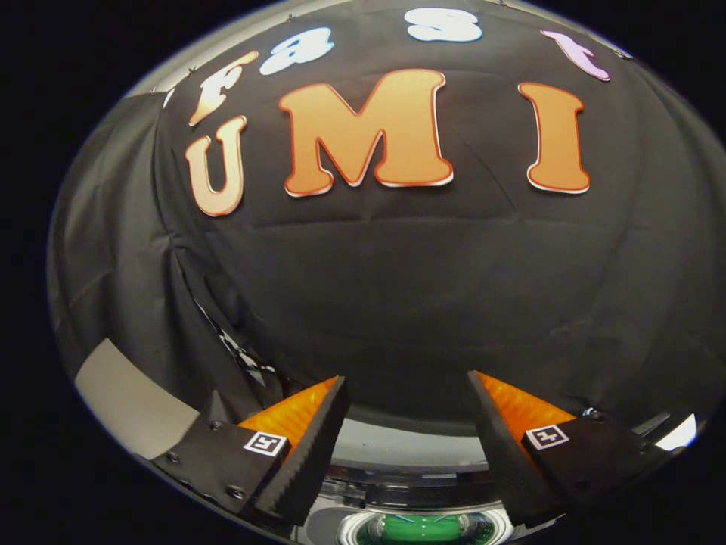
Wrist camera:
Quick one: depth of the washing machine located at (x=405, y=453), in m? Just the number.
0.911
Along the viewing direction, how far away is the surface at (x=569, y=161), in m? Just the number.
0.330
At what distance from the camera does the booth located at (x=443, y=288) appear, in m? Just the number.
0.533
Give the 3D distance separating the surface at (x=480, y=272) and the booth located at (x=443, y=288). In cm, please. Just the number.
9.3
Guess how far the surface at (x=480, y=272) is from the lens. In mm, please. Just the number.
491
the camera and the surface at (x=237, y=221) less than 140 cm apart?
yes
